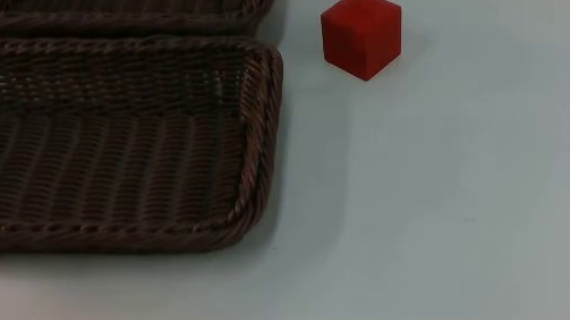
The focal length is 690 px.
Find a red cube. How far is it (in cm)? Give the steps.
Pixel: (362, 34)
Edge pixels: (322, 34), (401, 34)
Size in pixels = 401 - 322 = 79 px
True size ~ 6.8 cm
Distance from the camera = focal length * true size / size in pixels = 690 * 6.8 / 79 = 59.4 cm
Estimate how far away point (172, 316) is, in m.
0.45
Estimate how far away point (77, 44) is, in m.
0.54
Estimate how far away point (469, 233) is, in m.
0.48
